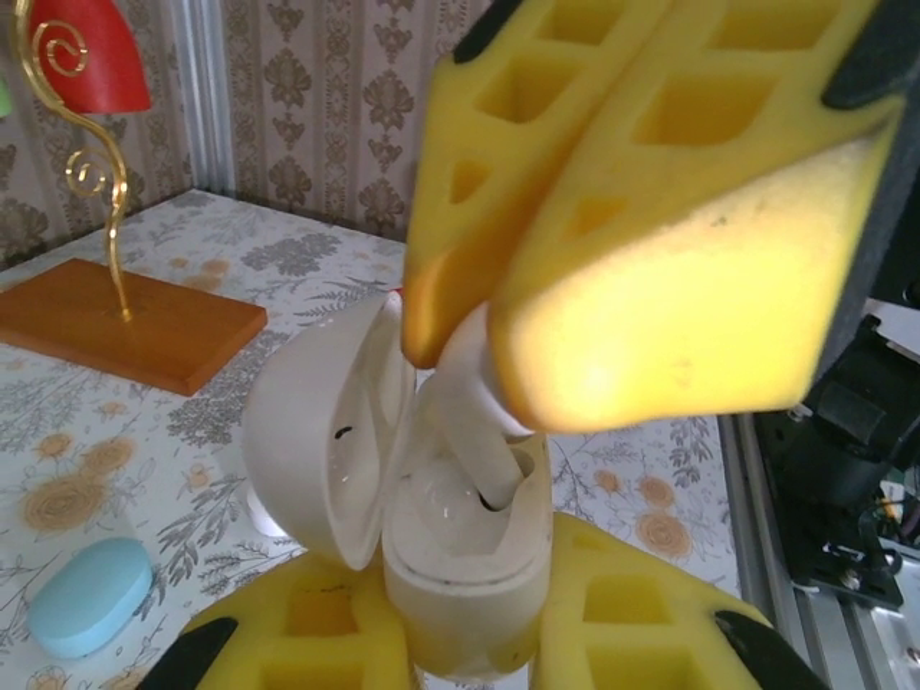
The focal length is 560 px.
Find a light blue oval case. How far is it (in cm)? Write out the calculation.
Pixel: (88, 603)
Opposite edges: (64, 568), (122, 626)
Apparent size = sqrt((122 - 64)^2 + (626 - 568)^2) = 82 px
Physical size: about 4.3 cm
Depth = focal length * physical size / apparent size = 560 * 4.3 / 82 = 29.4 cm
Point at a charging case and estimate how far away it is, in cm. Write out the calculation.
Pixel: (355, 473)
Opposite edges: (273, 354), (538, 616)
Apparent size = sqrt((538 - 273)^2 + (616 - 354)^2) = 373 px
Physical size: about 4.3 cm
Depth = focal length * physical size / apparent size = 560 * 4.3 / 373 = 6.5 cm
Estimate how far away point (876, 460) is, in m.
0.401
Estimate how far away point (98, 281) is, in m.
0.531
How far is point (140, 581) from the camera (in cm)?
29.7
